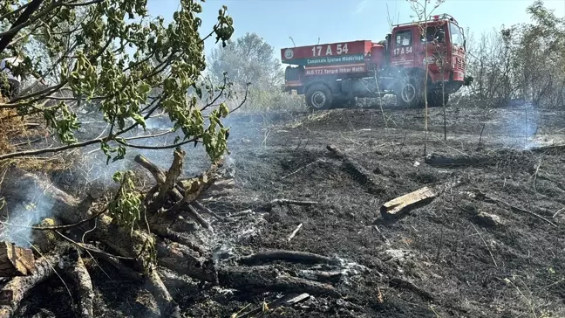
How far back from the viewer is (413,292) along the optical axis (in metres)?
3.04

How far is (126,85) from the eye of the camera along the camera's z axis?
59.1 inches

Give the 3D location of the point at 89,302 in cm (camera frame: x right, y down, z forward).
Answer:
(-113, 84, 267)

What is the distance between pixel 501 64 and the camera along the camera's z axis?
15078 millimetres

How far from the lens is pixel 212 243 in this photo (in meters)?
3.67

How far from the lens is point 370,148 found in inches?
276

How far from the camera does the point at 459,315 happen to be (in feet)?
9.14

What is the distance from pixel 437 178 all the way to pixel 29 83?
4680mm

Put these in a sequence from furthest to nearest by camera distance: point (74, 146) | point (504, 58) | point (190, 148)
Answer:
point (504, 58) → point (190, 148) → point (74, 146)

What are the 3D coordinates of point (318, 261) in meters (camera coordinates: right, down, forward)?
(0.26, 0.74, 3.30)

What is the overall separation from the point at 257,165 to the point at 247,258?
2665mm

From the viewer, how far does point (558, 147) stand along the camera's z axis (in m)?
6.27

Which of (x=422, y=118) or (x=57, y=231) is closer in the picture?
(x=57, y=231)

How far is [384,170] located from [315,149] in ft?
4.16

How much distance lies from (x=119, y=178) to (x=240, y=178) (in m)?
3.28

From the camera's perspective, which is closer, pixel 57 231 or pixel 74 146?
pixel 74 146

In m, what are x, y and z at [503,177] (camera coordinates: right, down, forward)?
(2.60, 0.22, 5.38)

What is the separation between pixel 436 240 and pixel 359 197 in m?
1.14

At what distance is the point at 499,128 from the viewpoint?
955 centimetres

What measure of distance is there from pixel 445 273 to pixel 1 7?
3422 millimetres

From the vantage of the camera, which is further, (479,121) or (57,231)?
(479,121)

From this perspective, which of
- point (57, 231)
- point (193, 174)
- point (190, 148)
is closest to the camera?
point (57, 231)

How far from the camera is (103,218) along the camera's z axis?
3.14m
